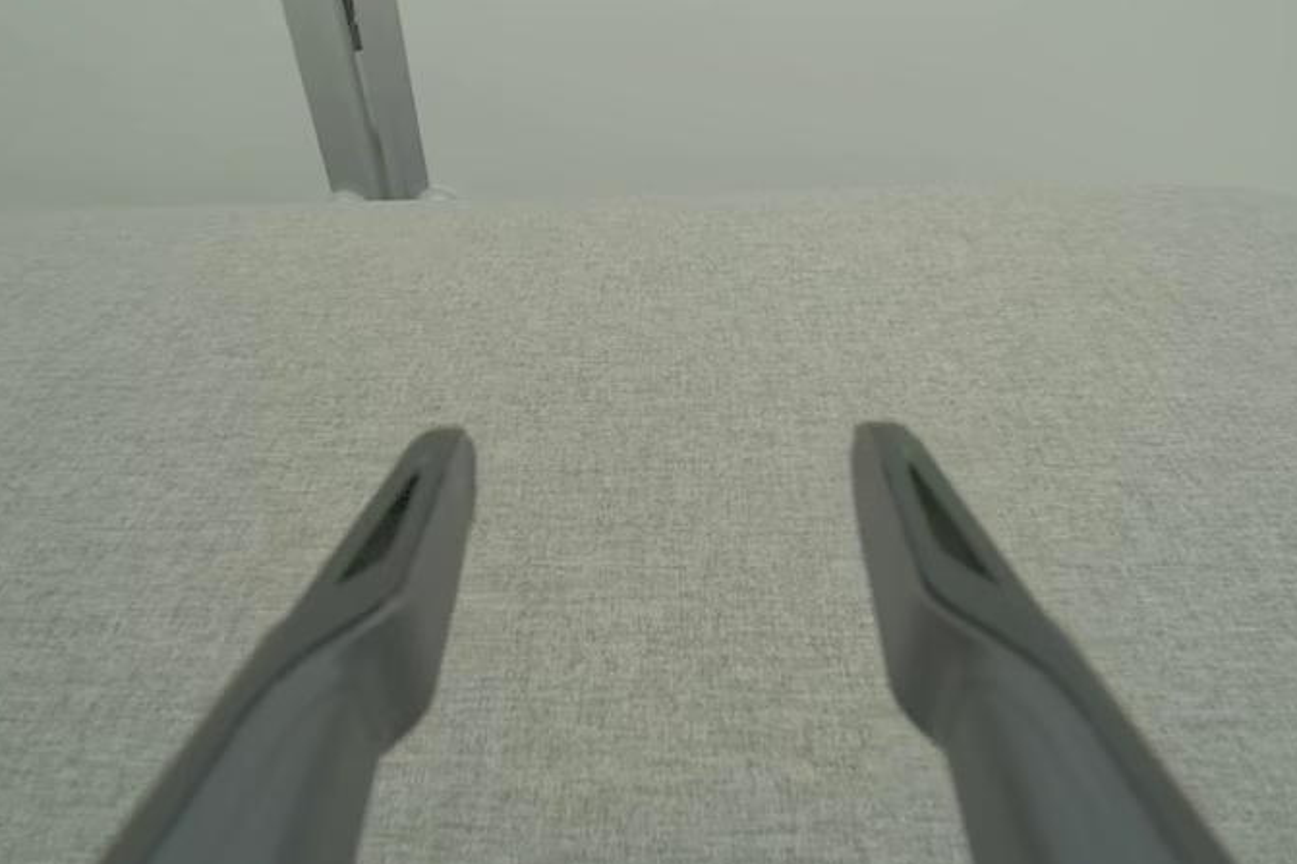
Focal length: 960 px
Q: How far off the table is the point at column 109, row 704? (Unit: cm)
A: 0.0 cm
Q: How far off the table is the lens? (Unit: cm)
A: 17.0 cm
